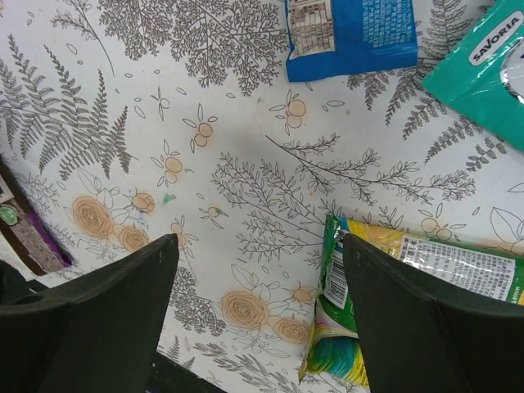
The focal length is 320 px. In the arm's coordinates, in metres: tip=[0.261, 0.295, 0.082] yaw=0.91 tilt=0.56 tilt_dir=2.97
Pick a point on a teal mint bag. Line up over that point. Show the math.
Teal mint bag: at (479, 79)
Spot straight below the gripper: (289, 192)
Offset right in the picture ≈ 0.089 m
Offset up in the picture ≈ 0.069 m
Picture right, in the arm's axes = (cos(yaw), sin(yaw)) = (cos(0.91), sin(0.91)) = (0.614, 0.790)
Picture up, in the arm's axes = (-sin(yaw), cos(yaw)) = (-0.790, 0.614)
Move = offset right × picture right + offset up × picture up = 0.089 × (0.614, 0.790) + 0.069 × (-0.790, 0.614) = (0.000, 0.113) m
Target = tip + move = (0.261, 0.295) + (0.000, 0.113) = (0.261, 0.408) m
Length of the move = √(0.000² + 0.113²) = 0.113 m
Already lined up (within 0.02 m)? 0.113 ≥ 0.02, so no
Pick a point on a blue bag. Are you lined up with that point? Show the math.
Blue bag: at (339, 37)
Spot straight below the gripper: (289, 192)
Offset right in the picture ≈ 0.025 m
Offset up in the picture ≈ 0.089 m
Picture right, in the arm's axes = (cos(yaw), sin(yaw)) = (cos(0.91), sin(0.91)) = (0.614, 0.790)
Picture up, in the arm's axes = (-sin(yaw), cos(yaw)) = (-0.790, 0.614)
Move = offset right × picture right + offset up × picture up = 0.025 × (0.614, 0.790) + 0.089 × (-0.790, 0.614) = (-0.055, 0.074) m
Target = tip + move = (0.261, 0.295) + (-0.055, 0.074) = (0.206, 0.369) m
Length of the move = √((-0.055)² + 0.074²) = 0.092 m
Lined up (within 0.02 m)? 0.092 ≥ 0.02, so no
